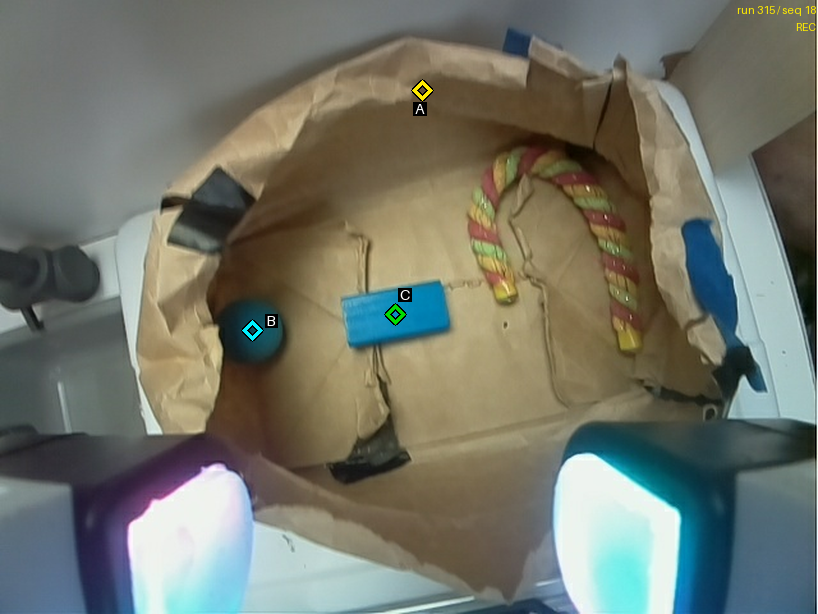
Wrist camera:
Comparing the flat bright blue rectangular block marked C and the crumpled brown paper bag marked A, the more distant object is the flat bright blue rectangular block.
